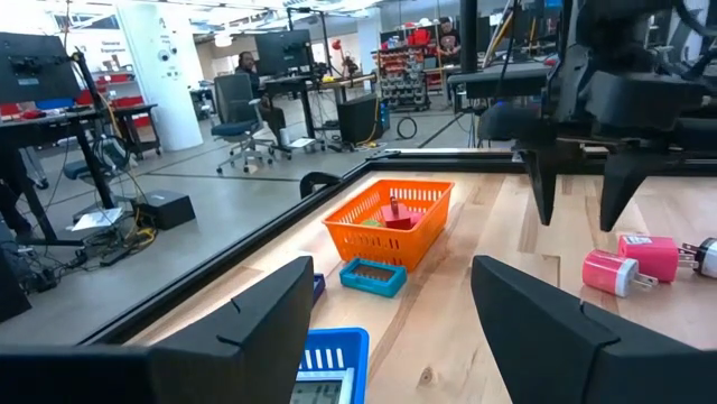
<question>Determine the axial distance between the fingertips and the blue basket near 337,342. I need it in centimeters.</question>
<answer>9.6 cm</answer>
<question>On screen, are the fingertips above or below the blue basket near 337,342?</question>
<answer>above</answer>
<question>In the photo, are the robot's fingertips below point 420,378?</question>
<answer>no</answer>
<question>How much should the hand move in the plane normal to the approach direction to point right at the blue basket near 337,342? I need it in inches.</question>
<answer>left: 1.0 in; down: 4.3 in</answer>
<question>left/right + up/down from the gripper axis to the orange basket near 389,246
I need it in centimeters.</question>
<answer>right: 1.8 cm; down: 11.7 cm</answer>
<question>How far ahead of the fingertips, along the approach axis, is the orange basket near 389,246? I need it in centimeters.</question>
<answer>25.2 cm</answer>
